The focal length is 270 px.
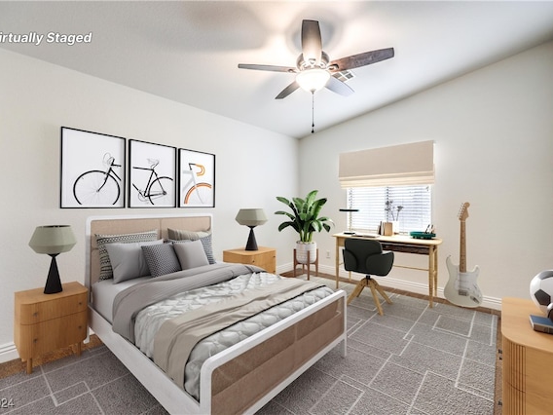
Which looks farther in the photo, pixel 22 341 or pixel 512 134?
pixel 512 134

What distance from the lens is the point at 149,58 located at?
2494 mm

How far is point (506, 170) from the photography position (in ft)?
10.8

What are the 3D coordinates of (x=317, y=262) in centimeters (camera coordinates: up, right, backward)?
(-95, 71, -459)

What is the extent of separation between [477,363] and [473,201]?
2103 millimetres

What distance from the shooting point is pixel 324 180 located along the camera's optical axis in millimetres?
4971

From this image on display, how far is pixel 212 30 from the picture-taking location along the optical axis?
222 cm

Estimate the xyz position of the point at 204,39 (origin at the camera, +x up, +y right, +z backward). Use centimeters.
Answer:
(147, -63, -232)

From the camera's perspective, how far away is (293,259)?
4891 mm

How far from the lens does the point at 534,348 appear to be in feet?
3.98

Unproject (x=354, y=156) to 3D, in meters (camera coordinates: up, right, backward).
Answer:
(0.85, 1.31, -4.48)

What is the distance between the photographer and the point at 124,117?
2878 millimetres

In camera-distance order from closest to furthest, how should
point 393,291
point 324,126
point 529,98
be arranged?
point 529,98, point 393,291, point 324,126

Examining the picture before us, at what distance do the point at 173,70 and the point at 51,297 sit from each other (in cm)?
235

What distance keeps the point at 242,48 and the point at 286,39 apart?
415 mm

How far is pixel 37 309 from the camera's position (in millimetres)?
1991

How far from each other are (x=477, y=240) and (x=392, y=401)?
8.70 ft

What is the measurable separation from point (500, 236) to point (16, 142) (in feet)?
17.1

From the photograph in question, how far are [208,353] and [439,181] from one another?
3.78m

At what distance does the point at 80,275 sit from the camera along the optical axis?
2.59 metres

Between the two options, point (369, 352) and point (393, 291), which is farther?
point (393, 291)

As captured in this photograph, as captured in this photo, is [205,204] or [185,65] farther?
[205,204]

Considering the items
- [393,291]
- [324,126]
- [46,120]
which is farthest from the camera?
[324,126]
